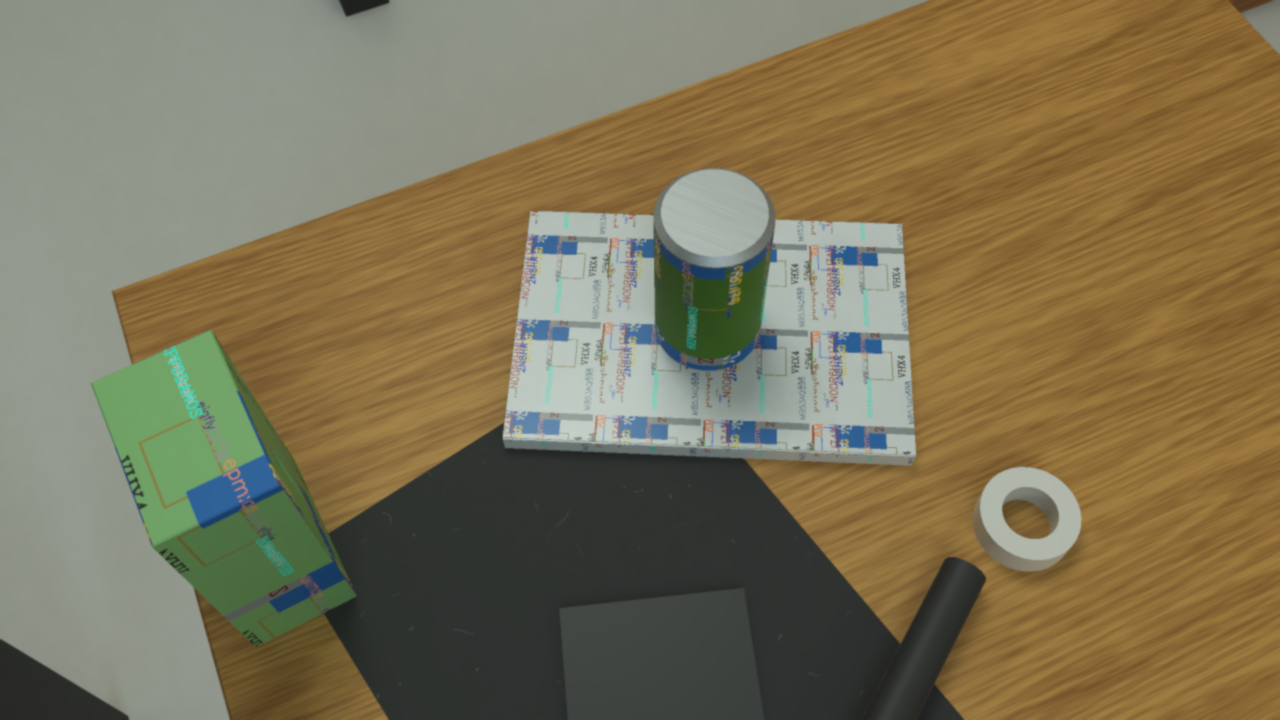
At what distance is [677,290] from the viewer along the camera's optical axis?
67.1 centimetres

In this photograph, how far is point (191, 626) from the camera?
57.12 inches

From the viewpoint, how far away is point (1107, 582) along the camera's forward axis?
687 mm

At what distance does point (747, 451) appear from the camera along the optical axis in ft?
2.360

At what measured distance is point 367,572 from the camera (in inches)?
27.42

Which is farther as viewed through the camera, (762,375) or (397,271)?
(397,271)

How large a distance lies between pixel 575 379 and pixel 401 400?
110 mm

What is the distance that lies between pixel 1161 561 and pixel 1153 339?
0.489ft

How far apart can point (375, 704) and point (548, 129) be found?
1.274 metres

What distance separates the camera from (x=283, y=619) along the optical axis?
26.16 inches

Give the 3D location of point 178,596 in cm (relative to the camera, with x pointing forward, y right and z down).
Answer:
(146.9, -56.0, 28.7)

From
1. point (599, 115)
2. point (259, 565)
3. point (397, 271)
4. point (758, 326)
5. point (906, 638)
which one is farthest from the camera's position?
point (599, 115)

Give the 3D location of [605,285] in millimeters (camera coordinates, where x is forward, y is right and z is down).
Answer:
(774, -22, -48)

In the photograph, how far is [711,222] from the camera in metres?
0.648

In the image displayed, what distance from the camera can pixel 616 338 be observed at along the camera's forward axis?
75.5 centimetres

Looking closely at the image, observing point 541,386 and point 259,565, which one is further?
point 541,386

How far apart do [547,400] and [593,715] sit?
0.190 metres

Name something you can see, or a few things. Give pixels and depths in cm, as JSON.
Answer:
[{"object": "box", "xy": [221, 489], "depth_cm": 55.0}]
